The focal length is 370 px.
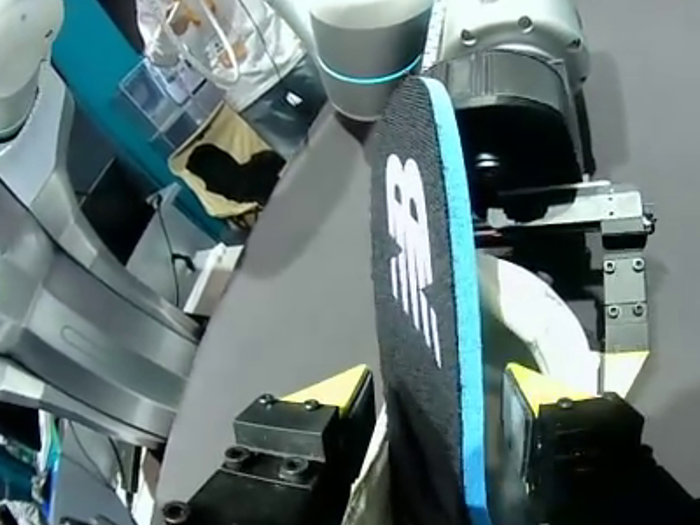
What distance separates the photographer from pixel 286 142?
51.86 inches

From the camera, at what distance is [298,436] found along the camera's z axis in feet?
0.27

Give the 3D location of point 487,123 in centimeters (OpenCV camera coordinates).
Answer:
(4.7, -4.9, 11.8)

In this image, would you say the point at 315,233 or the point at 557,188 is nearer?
the point at 557,188

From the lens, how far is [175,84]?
72.89 inches

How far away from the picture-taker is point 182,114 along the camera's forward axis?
188.8cm

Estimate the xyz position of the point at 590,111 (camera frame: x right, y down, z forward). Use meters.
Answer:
(0.215, -0.139, 0.266)

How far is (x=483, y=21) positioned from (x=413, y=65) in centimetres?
12.3

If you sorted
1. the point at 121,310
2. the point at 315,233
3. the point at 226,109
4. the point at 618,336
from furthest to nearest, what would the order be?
the point at 226,109, the point at 121,310, the point at 315,233, the point at 618,336

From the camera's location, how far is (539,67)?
0.371 ft

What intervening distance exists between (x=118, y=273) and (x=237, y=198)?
1.16 meters

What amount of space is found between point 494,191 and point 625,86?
0.26m

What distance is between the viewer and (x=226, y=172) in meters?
1.87

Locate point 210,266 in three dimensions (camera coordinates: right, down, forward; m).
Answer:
(-0.411, 0.018, 1.037)

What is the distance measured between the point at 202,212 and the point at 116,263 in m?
1.13

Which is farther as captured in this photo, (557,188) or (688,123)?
(688,123)

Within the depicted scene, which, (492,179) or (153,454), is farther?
(153,454)

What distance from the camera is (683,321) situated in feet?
0.47

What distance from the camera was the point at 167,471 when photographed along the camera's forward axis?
0.34 m

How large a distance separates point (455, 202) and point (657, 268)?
7.22 inches

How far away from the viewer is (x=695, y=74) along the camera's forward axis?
204 millimetres

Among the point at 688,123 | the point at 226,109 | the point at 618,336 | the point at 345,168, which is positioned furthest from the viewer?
the point at 226,109

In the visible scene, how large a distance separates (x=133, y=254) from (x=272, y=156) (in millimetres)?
1072
